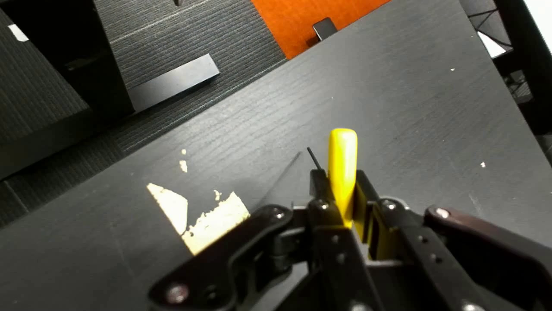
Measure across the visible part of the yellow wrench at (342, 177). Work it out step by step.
True size ≈ 1.3 cm
Edge pixels: (328, 177), (355, 178)
Size in pixels = sqrt((355 - 328)^2 + (178 - 177)^2) = 27 px
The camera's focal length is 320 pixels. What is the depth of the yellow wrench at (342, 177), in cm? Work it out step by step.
Depth = focal length * true size / size in pixels = 320 * 1.3 / 27 = 15.4 cm
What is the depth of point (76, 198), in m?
0.206
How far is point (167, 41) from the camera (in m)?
0.990
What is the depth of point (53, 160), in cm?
85.4
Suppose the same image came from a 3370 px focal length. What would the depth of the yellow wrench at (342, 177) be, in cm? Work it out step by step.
Depth = focal length * true size / size in pixels = 3370 * 1.3 / 27 = 162.3 cm
